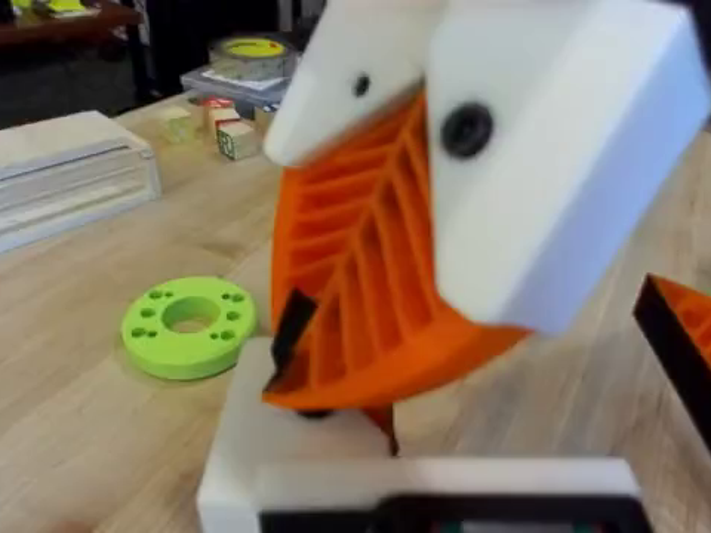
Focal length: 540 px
### What distance separates point <18, 366> from the camera?
Maybe 36.2 centimetres.

### What distance separates point <77, 196> from the camera?
Maybe 50.1 centimetres.

### What distance separates point <111, 210> from the camera?
Maybe 50.5 centimetres.

### What distance separates point <363, 370> from the camera?
Maybe 12.4 centimetres.

### What distance separates point <188, 230> from the camera?
Maybe 49.4 centimetres.

### What distance separates point <374, 385> from the camera?
Maybe 12.1 centimetres.

### What is the distance between point <77, 196> and point <547, 319>, measured point to point?
Roughly 49.0 centimetres in a straight line.

### Has point <547, 319> got more than 7 centimetres of space between it and the camera? Return a boolean.
true

